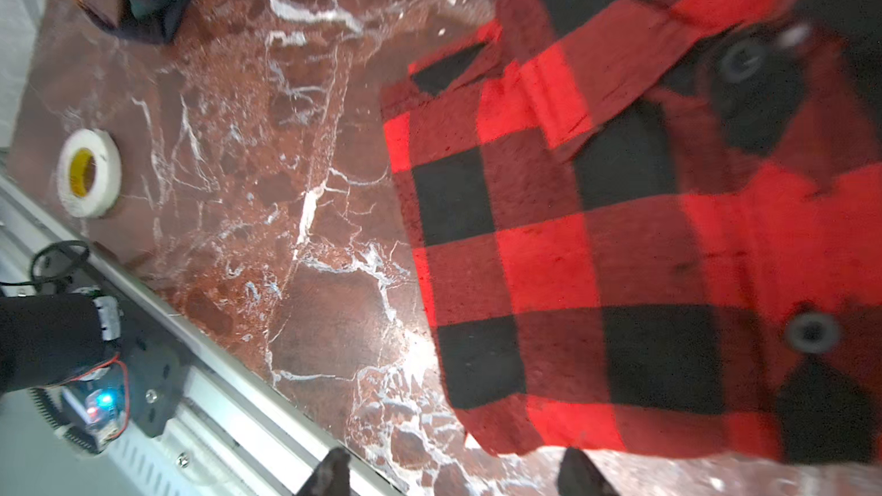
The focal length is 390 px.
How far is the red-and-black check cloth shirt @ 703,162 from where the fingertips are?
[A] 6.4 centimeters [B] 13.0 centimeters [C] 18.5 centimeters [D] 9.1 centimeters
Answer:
B
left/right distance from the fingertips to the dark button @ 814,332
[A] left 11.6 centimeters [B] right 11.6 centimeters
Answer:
B
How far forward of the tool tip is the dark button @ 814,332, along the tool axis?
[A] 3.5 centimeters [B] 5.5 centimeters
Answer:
A
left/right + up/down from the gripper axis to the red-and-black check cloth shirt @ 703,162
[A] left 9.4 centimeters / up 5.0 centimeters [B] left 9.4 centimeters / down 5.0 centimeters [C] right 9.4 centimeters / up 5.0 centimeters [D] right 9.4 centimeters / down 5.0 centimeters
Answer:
C
